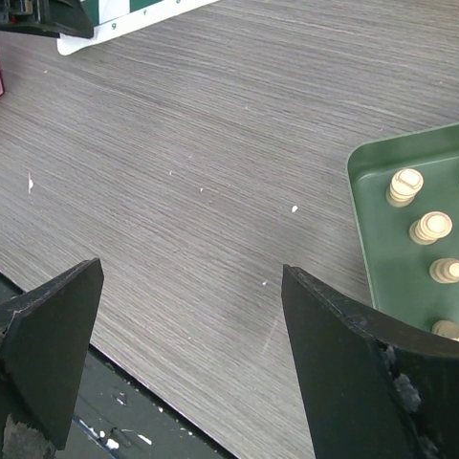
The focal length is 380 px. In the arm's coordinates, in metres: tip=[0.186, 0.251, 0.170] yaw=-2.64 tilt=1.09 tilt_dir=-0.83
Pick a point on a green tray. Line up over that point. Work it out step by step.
Green tray: at (442, 152)
Going straight down, the gripper lands at: (275, 283)
Gap right in the image ≈ 0.116 m
Gap up in the image ≈ 0.086 m
Image right, in the arm's axes = (cos(yaw), sin(yaw)) = (cos(-2.64), sin(-2.64)) = (-0.877, -0.481)
Image up, in the arm's axes = (-sin(yaw), cos(yaw)) = (0.481, -0.877)
Move = gap right × image right + gap up × image up = 0.116 × (-0.877, -0.481) + 0.086 × (0.481, -0.877) = (-0.060, -0.131) m
Goal = tip + move = (0.186, 0.251) + (-0.060, -0.131) = (0.126, 0.120) m
Length of the move = √((-0.060)² + (-0.131)²) = 0.144 m
Already lined up (within 0.02 m)? 0.144 ≥ 0.02, so no
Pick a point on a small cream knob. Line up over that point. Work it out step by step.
Small cream knob: at (434, 227)
Going straight down, the gripper lands at: (275, 283)
Gap right in the image ≈ 0.101 m
Gap up in the image ≈ 0.030 m
Image right, in the arm's axes = (cos(yaw), sin(yaw)) = (cos(-2.64), sin(-2.64)) = (-0.877, -0.481)
Image up, in the arm's axes = (-sin(yaw), cos(yaw)) = (0.481, -0.877)
Move = gap right × image right + gap up × image up = 0.101 × (-0.877, -0.481) + 0.030 × (0.481, -0.877) = (-0.074, -0.075) m
Goal = tip + move = (0.186, 0.251) + (-0.074, -0.075) = (0.112, 0.176) m
Length of the move = √((-0.074)² + (-0.075)²) = 0.105 m
Already lined up (within 0.02 m)? 0.105 ≥ 0.02, so no
